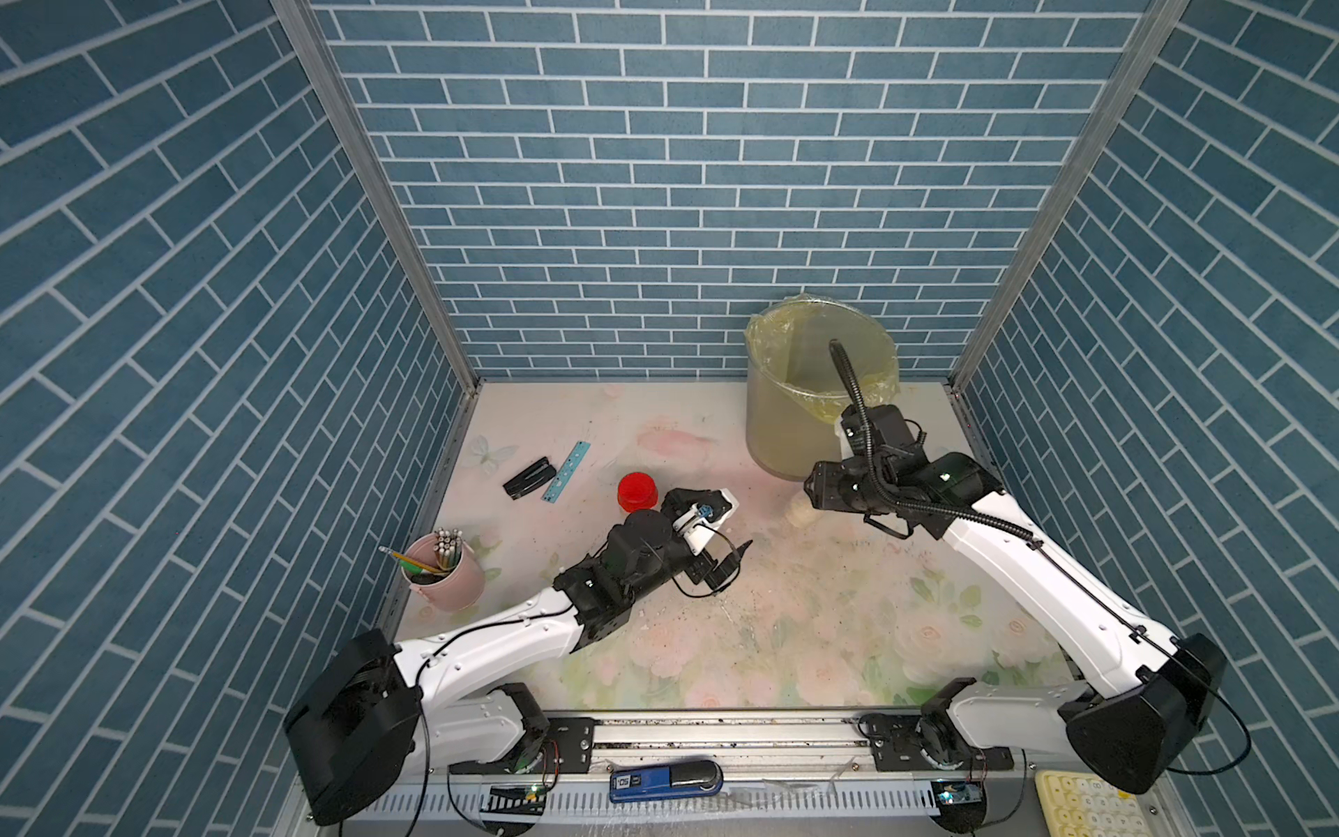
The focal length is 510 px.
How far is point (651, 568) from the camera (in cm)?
61.0
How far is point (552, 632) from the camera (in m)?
0.536
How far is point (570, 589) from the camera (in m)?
0.588
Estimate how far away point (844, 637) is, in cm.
86.2
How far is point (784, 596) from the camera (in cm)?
90.7
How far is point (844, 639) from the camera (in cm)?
86.2
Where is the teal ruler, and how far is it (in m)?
(569, 468), 1.074 m
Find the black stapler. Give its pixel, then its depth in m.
(538, 473), 1.030 m
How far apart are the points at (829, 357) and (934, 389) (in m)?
0.739
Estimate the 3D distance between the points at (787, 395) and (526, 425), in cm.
61.2
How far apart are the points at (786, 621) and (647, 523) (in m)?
0.407
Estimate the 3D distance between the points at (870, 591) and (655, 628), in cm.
38.4
